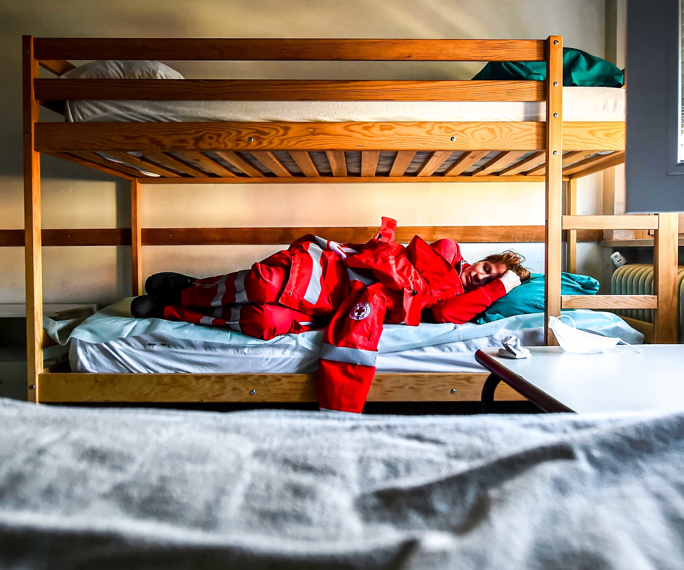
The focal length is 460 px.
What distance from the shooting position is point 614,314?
191cm

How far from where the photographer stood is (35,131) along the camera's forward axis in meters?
1.56

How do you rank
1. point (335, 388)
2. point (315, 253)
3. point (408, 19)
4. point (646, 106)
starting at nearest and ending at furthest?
point (646, 106) < point (335, 388) < point (315, 253) < point (408, 19)

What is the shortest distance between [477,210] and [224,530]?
241 centimetres

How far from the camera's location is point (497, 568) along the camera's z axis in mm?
209

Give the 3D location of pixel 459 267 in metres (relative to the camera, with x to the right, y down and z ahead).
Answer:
(0.51, -0.08, 1.99)

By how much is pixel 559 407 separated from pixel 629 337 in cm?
122

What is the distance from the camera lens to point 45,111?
2.43 meters

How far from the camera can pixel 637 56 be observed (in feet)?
2.47

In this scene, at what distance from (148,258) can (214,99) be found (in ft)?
4.13

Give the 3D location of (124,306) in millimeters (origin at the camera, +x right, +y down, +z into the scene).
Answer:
(-957, 93, 2034)

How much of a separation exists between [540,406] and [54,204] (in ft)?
8.62

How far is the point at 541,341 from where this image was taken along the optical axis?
5.18 feet

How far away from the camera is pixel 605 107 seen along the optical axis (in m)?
1.50

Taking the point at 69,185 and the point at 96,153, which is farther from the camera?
the point at 69,185

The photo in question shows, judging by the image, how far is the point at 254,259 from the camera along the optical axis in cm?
249

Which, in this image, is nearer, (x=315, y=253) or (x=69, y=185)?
(x=315, y=253)

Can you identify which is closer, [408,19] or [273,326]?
[273,326]

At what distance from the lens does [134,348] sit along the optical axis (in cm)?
158

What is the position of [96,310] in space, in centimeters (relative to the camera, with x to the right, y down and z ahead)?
(-128, 13, 240)

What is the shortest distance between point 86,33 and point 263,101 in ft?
5.13

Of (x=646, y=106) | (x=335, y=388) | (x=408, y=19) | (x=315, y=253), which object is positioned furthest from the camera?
(x=408, y=19)

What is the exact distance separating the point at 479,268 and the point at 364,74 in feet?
3.85
